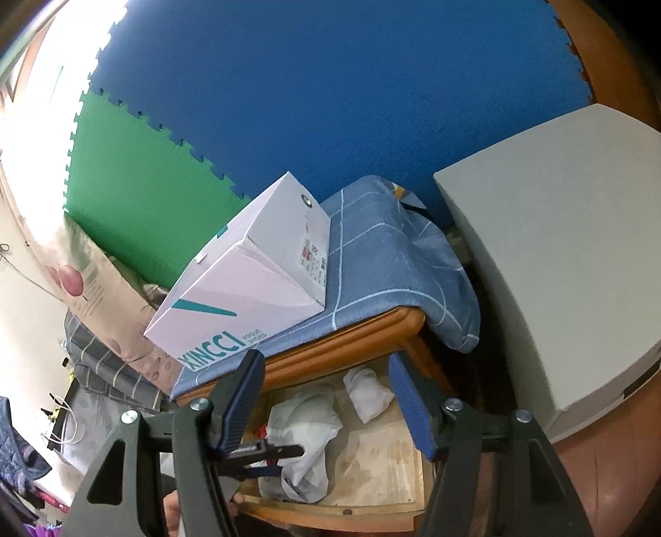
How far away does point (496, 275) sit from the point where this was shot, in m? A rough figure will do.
Looks like 0.21 m.

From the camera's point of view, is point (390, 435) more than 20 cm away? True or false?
true

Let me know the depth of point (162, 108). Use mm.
About 397 mm.

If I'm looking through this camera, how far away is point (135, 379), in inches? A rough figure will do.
It's roughly 33 in from the lens.

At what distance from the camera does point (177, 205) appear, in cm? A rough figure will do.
Maybe 62 cm.

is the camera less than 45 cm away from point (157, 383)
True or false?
false

